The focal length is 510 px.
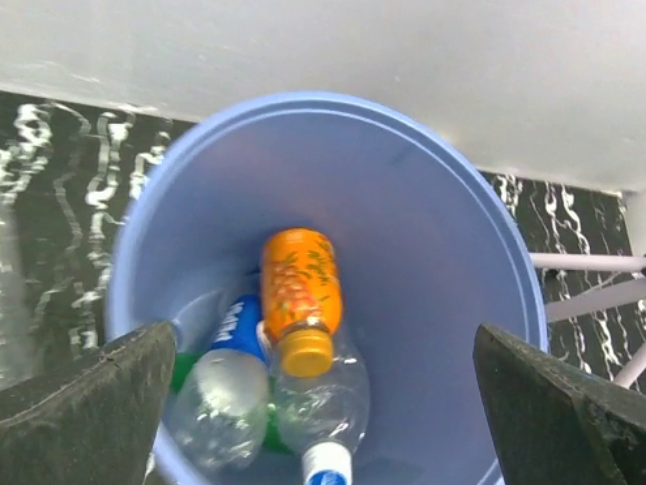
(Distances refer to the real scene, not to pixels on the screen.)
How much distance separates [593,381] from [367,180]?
0.270 meters

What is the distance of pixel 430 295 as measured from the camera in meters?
0.380

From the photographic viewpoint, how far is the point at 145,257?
263mm

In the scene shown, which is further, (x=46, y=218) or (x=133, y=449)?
(x=46, y=218)

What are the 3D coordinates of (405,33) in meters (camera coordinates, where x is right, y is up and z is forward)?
(0.075, 0.189, 0.472)

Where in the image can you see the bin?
(444,282)

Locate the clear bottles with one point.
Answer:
[320, 408]

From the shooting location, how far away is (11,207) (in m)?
0.466

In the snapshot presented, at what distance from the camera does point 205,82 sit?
0.517 m

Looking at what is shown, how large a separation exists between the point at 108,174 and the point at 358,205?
0.275m

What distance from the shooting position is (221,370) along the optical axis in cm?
33.1

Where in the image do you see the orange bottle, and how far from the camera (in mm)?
(303, 290), 390 mm

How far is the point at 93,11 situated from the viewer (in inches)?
16.76

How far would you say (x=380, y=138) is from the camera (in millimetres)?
321

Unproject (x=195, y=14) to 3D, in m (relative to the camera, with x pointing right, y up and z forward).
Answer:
(-0.106, 0.189, 0.437)

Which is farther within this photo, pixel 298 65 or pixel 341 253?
pixel 298 65

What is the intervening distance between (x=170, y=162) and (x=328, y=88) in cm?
32.5

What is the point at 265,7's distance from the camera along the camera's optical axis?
434 millimetres

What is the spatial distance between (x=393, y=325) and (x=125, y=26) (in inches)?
13.31

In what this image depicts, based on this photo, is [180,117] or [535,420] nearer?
[535,420]
